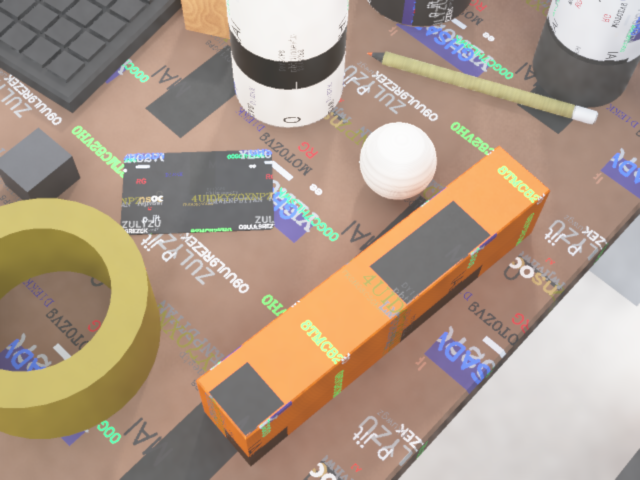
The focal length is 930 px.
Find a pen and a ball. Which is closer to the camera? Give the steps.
Pen: pixel (486, 87), depth ≈ 56.4 cm
Ball: pixel (398, 161), depth ≈ 49.9 cm
Comparison: 49.9 < 56.4
Closer to the camera: ball
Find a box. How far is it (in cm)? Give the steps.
Pixel: (370, 305)
Endpoints: (218, 427), (527, 170)
Size in the image = √((527 − 218)² + (427 − 170)²) = 402 px
Real size ≈ 20.6 cm
Distance = focal length × real size / size in the image = 930 × 20.6 / 402 = 47.7 cm
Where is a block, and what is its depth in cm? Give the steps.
Pixel: (38, 168)
Endpoints: (12, 190), (63, 148)
Size in the image = √((63 − 12)² + (190 − 148)²) = 66 px
Real size ≈ 3.7 cm
Distance = focal length × real size / size in the image = 930 × 3.7 / 66 = 52.1 cm
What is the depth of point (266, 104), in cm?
53.5
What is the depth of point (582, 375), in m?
1.345
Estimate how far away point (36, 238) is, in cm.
47.3
